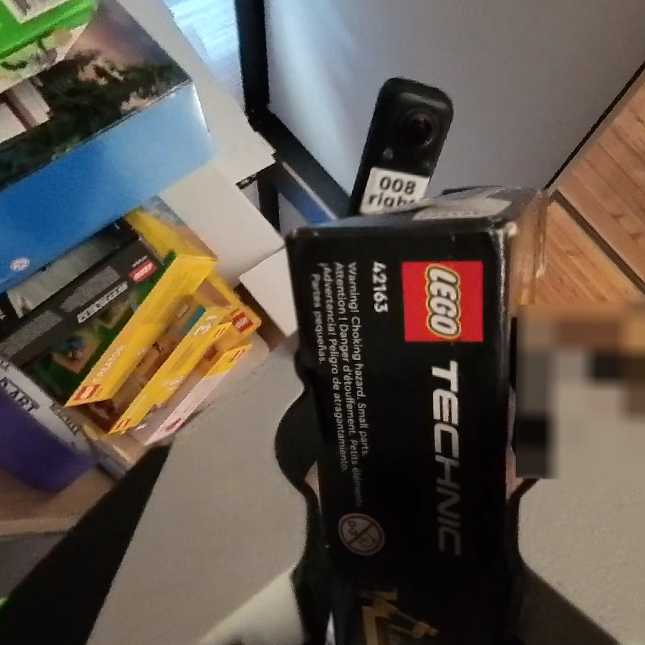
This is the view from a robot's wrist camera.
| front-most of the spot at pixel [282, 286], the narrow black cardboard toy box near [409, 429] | narrow black cardboard toy box near [409, 429] |
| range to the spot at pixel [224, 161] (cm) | 74.5 |
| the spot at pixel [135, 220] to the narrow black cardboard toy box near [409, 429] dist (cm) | 45.0 |
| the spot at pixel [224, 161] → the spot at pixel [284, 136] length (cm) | 55.2 |
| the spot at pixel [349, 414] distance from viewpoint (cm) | 11.1 |
